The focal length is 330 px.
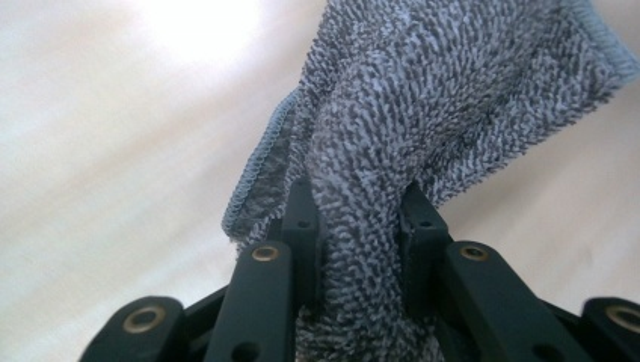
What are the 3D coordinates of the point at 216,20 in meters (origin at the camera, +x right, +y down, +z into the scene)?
(-0.060, -0.094, 0.190)

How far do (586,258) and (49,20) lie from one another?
306 mm

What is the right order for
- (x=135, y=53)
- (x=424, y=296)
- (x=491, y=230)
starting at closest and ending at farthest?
(x=424, y=296)
(x=491, y=230)
(x=135, y=53)

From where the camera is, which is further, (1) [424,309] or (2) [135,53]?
(2) [135,53]

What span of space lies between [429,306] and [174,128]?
141 mm

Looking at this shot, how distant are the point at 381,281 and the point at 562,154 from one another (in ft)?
0.474

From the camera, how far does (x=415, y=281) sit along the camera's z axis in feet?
0.244

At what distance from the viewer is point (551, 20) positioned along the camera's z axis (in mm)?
91

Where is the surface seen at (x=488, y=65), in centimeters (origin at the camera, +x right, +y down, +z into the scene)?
(4.3, -3.0, 8.4)

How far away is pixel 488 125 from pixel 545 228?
83mm

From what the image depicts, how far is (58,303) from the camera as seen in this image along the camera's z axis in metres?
0.132

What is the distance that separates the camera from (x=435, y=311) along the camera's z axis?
75mm

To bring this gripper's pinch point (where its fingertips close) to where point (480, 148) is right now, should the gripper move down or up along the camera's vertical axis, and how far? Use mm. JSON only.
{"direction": "up", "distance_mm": 18}

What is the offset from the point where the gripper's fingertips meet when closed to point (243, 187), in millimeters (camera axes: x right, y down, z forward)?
(-38, -5, 9)

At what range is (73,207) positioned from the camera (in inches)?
5.76

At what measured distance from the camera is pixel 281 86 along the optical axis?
0.570 ft

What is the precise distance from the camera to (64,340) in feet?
0.416

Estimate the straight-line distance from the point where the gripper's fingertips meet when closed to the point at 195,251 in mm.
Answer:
73

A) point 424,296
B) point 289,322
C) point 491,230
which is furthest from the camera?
point 491,230

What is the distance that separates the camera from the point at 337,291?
76mm

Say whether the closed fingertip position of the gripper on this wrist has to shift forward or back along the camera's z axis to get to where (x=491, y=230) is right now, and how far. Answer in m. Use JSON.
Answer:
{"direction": "forward", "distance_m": 0.035}

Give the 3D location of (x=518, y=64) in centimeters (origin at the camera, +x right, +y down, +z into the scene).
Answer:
(5.6, -3.3, 9.1)

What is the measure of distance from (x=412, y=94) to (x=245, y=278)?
0.185 feet

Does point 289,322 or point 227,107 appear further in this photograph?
point 227,107

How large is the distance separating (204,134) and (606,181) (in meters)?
0.200

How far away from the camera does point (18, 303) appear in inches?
5.17

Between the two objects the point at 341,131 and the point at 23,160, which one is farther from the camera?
the point at 23,160
